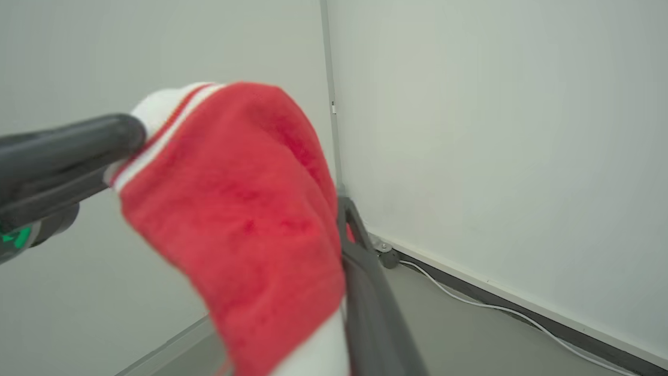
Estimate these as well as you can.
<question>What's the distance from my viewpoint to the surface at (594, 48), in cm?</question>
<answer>Roughly 44.5 centimeters</answer>
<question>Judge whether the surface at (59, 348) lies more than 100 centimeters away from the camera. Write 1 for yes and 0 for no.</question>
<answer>0</answer>
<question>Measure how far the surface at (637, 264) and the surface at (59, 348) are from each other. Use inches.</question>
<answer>Roughly 41.7 inches</answer>
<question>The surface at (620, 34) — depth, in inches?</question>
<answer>Roughly 16.3 inches</answer>
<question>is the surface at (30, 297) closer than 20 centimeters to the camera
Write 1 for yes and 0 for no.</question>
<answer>0</answer>
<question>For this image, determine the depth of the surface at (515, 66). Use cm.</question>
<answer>Roughly 53.6 centimeters</answer>
